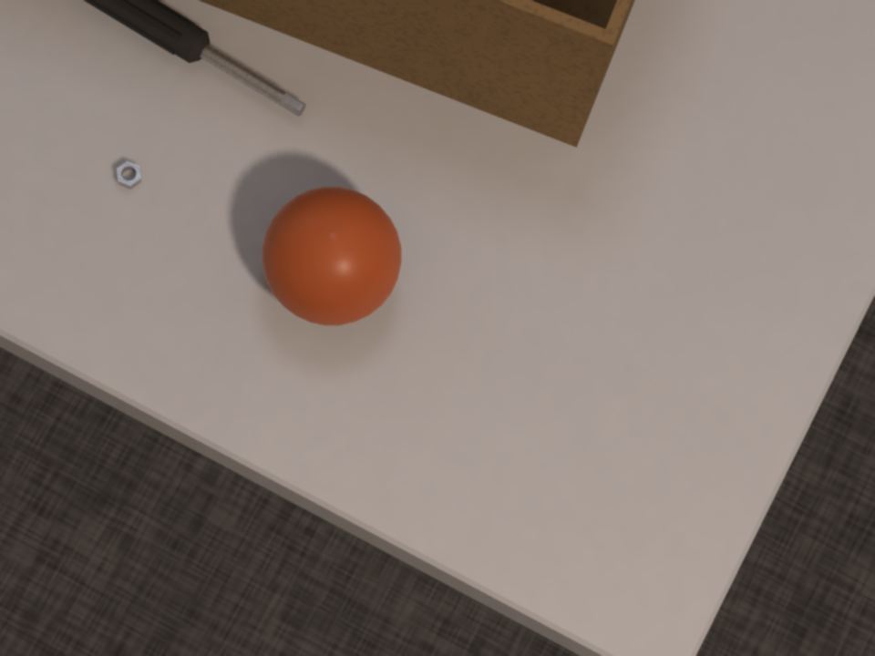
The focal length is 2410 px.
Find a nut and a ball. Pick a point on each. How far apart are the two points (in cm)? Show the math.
Nut: at (125, 168), depth ≈ 101.3 cm
Ball: at (332, 256), depth ≈ 95.4 cm
Offset across the image ≈ 9.7 cm
Depth offset = 101.3 - 95.4 = 5.9 cm
Total distance = sqrt(offset across the image^2 + depth offset^2) = sqrt(9.7^2 + 5.9^2) = 11.4 cm
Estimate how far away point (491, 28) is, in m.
0.945
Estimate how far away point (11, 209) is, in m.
1.009
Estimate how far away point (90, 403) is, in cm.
190.2
